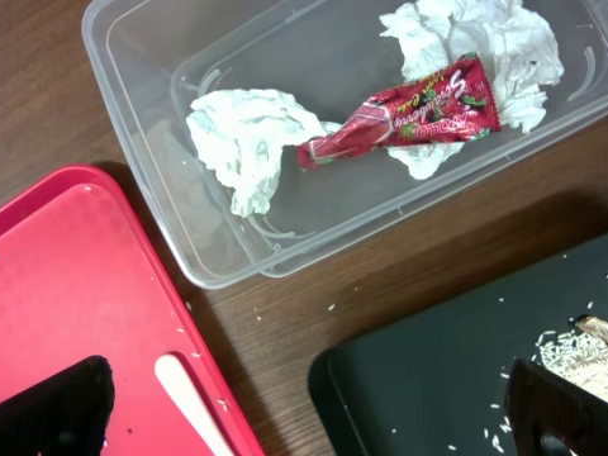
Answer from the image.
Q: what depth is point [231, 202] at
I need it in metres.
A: ~0.313 metres
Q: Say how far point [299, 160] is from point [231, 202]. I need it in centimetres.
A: ~6.2 centimetres
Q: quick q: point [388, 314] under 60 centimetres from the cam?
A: yes
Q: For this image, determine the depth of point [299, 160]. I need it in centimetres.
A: ~29.3 centimetres
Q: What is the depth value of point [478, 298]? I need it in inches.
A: ~11.5 inches
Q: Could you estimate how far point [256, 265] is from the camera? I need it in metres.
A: ~0.230 metres
